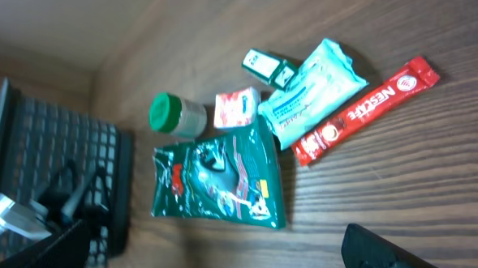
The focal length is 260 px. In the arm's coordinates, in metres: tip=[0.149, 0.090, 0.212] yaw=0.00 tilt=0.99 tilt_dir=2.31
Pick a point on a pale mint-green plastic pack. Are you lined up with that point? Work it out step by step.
Pale mint-green plastic pack: at (325, 83)
Spot straight below the gripper: (387, 215)
Error right in the picture: about -0.035 m
Error up in the picture: about 0.138 m
Picture right, in the arm's axes = (cos(yaw), sin(yaw)) = (cos(0.00), sin(0.00)) = (1.000, 0.000)
Picture up, in the arm's axes = (-sin(yaw), cos(yaw)) = (0.000, 1.000)
Move = error right * picture right + error up * picture up = -0.035 * (1.000, 0.000) + 0.138 * (0.000, 1.000) = (-0.035, 0.138) m
Goal = tip + move = (0.149, 0.090) + (-0.035, 0.138) = (0.114, 0.228) m
Length of the move = sqrt((-0.035)^2 + 0.138^2) = 0.142 m
Lined up (within 0.02 m)? 0.142 >= 0.02, so no
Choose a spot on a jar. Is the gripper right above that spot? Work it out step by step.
Jar: at (178, 115)
Spot straight below the gripper: (387, 215)
Error right in the picture: about -0.260 m
Error up in the picture: about 0.147 m
Picture right, in the arm's axes = (cos(yaw), sin(yaw)) = (cos(0.00), sin(0.00)) = (1.000, 0.000)
Picture up, in the arm's axes = (-sin(yaw), cos(yaw)) = (0.000, 1.000)
Move = error right * picture right + error up * picture up = -0.260 * (1.000, 0.000) + 0.147 * (0.000, 1.000) = (-0.260, 0.147) m
Goal = tip + move = (0.149, 0.090) + (-0.260, 0.147) = (-0.111, 0.237) m
Length of the move = sqrt((-0.260)^2 + 0.147^2) = 0.299 m
Lined up (within 0.02 m)? 0.299 >= 0.02, so no
